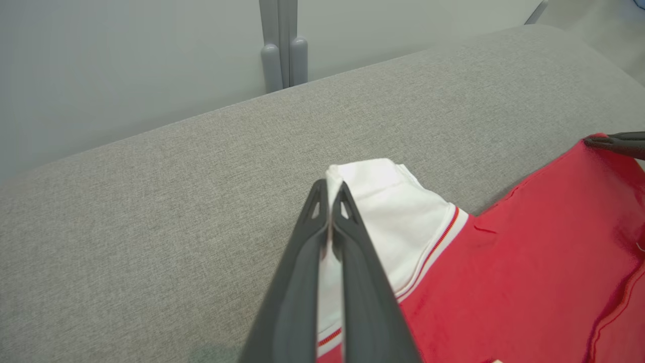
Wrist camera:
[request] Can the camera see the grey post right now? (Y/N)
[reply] Y
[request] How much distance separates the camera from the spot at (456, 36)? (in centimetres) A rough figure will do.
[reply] 76
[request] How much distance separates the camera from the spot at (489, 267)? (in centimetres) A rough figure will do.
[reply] 19
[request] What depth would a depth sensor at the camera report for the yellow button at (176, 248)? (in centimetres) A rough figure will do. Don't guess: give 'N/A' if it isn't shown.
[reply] N/A
